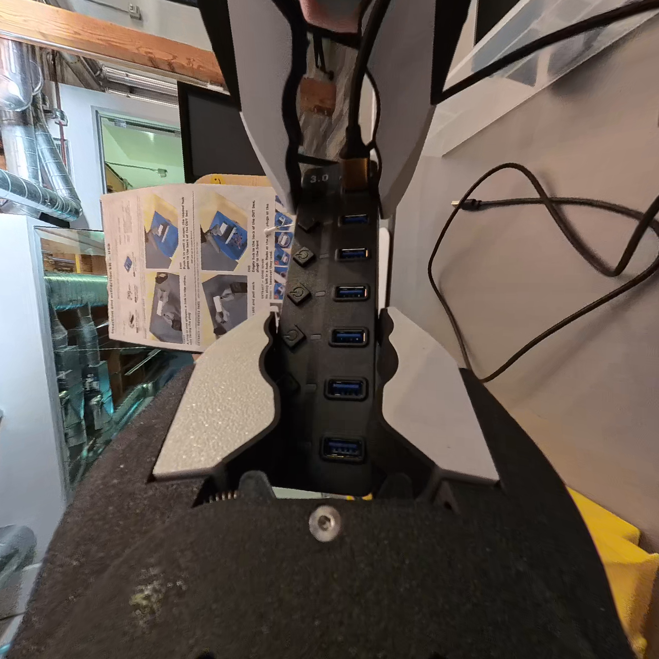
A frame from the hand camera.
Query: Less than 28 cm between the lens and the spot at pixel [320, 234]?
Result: Yes.
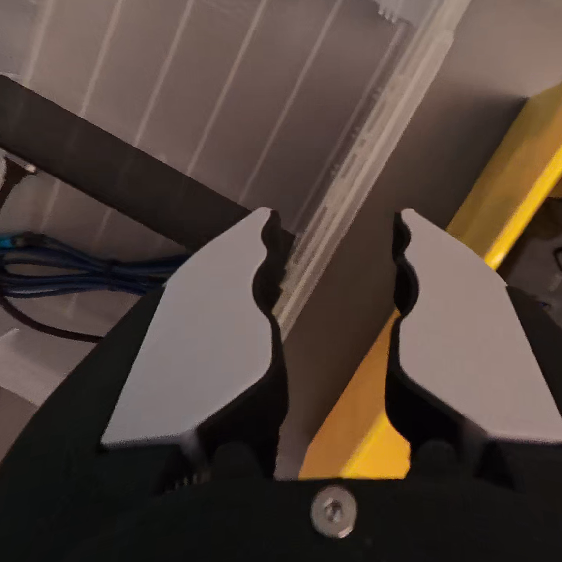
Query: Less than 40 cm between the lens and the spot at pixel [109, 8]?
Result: Yes.
